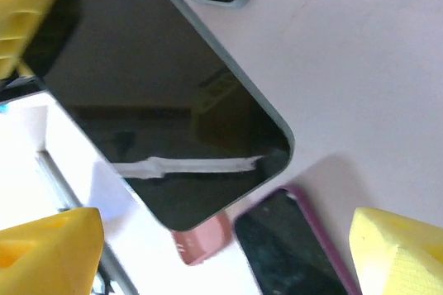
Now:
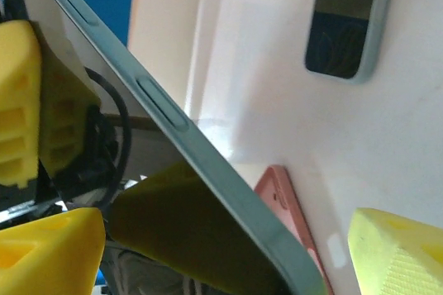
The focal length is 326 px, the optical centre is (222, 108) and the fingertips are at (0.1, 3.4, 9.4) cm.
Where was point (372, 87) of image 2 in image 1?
[251, 9]
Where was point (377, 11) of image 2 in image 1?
out of view
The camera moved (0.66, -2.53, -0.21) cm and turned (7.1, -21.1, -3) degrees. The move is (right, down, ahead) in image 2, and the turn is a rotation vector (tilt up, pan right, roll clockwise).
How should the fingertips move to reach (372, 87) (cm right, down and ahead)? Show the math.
Same point in image 1: (251, 9)
Lens distortion: small
Without the rotation = (251, 9) rotated by (-7.1, 21.1, 3) degrees = (384, 49)
Disparity in y = 49 - 87 = -38 px
Pixels from centre = 49 - 108 = -59 px
Depth = (focal length * move down - pixels from centre * move ahead) / disparity = (326 * (-2.53) - (-59) * (-0.21)) / (-38) = (-824.78 - 12.39) / (-38) = -837.17 / (-38) = 22.0 cm
Right of the camera = (x - centre x) * depth / focal length = (372 - 222) * 22.0 / 326 = 10.1 cm
Down from the camera = (y - centre y) * depth / focal length = (87 - 108) * 22.0 / 326 = -1.4 cm
From the fingertips = (right, down, depth) - fingertips = (10.1, -1.4, 22.0) - (0.1, 3.4, 9.4) = (10.0, -4.8, 12.6) cm
Would the fingertips close on that exact spot? no
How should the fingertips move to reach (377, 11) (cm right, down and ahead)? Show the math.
Same point in image 1: out of view, so can't triangulate
Depth by eye: about 21.2 cm
Right of the camera: about 10.2 cm
Down from the camera: about -6.4 cm
From the fingertips = (right, down, depth) - fingertips = (10.2, -6.4, 21.2) - (0.1, 3.4, 9.4) = (10.1, -9.8, 11.8) cm
Would the fingertips close on that exact spot? no
